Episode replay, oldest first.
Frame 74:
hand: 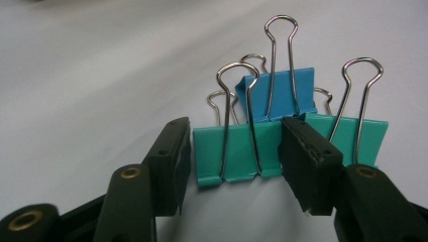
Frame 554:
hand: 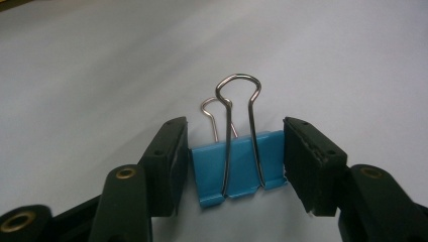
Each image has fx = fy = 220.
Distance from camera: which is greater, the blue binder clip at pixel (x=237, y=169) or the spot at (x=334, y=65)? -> The spot at (x=334, y=65).
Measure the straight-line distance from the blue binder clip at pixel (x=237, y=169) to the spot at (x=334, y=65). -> 10.7 centimetres.
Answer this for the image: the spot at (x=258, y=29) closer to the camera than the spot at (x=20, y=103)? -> No.
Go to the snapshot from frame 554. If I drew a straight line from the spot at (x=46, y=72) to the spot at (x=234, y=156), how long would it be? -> 11.6 centimetres.
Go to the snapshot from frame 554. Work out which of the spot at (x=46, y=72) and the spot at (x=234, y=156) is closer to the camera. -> The spot at (x=234, y=156).
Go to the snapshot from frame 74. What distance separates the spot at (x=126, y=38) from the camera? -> 15.2 centimetres.
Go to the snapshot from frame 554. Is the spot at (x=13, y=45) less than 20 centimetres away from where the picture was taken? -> Yes.
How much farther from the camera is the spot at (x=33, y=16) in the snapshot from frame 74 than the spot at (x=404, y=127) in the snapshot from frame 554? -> 2.2 centimetres.
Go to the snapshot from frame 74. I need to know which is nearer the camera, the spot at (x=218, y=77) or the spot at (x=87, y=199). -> The spot at (x=87, y=199).
